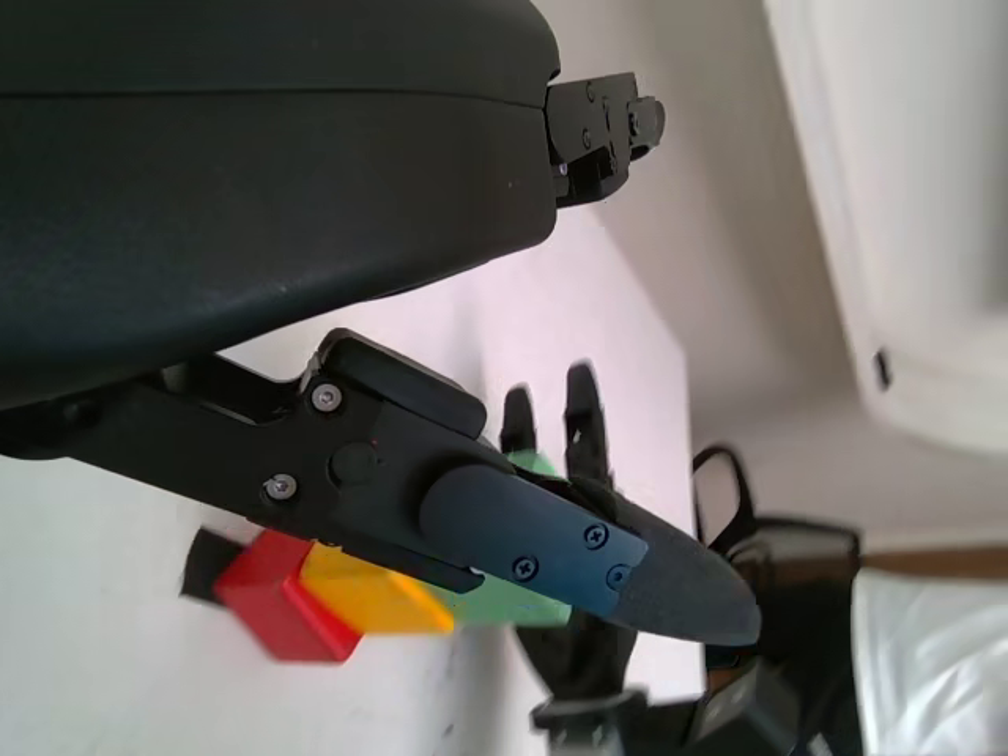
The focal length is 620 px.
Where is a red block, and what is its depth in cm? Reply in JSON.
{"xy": [260, 589], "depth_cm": 24.4}
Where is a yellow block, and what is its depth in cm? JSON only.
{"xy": [375, 599], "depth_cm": 23.6}
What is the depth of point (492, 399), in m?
0.44
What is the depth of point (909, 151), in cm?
54.4
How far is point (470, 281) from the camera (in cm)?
42.6
